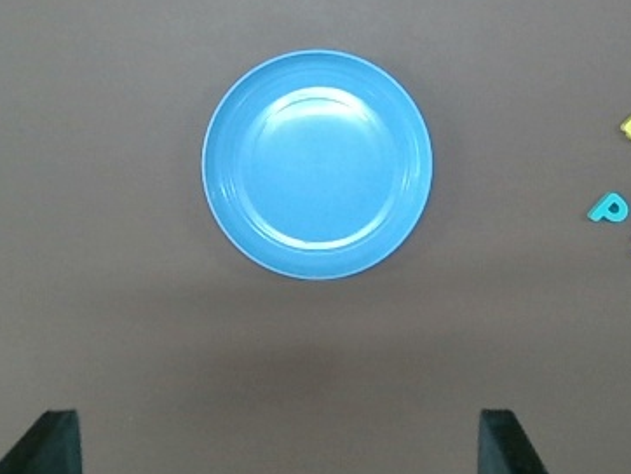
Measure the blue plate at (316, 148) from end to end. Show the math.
Physical span ≈ 19.6 cm
Endpoints: (203, 164), (431, 164)
Span in the image = 431 − 203 = 228 px
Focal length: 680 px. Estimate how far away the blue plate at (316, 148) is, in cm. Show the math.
Depth = focal length × physical span ÷ span in the image = 680 × 19.6 ÷ 228 = 58.5 cm
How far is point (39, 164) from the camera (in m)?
0.601
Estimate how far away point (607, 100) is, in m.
0.602
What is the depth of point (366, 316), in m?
0.612
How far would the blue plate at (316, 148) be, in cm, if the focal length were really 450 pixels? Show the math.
Depth = focal length × physical span ÷ span in the image = 450 × 19.6 ÷ 228 = 38.7 cm
